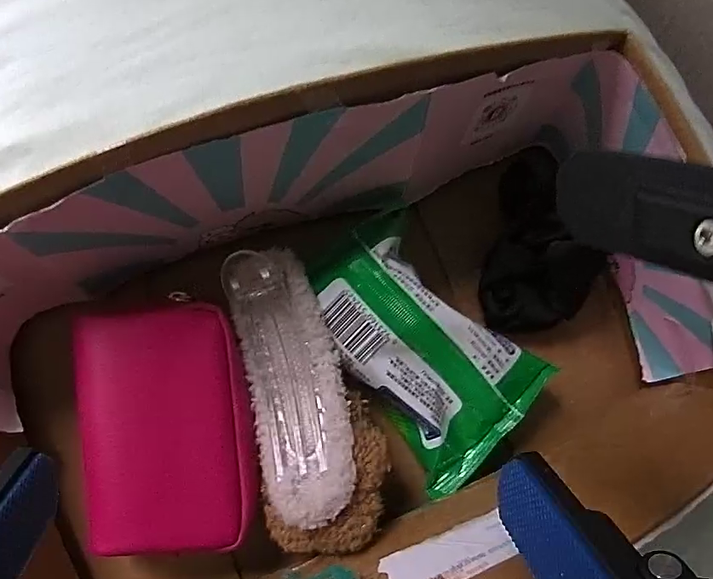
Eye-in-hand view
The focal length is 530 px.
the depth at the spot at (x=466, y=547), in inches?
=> ~6.5 in
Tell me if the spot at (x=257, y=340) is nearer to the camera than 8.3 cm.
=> no
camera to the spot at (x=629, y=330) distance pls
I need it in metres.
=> ~0.244 m
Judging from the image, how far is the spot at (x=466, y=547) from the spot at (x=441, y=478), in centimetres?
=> ~5.0 cm
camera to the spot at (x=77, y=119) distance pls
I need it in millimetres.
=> ~247 mm
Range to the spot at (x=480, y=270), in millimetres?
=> ~247 mm
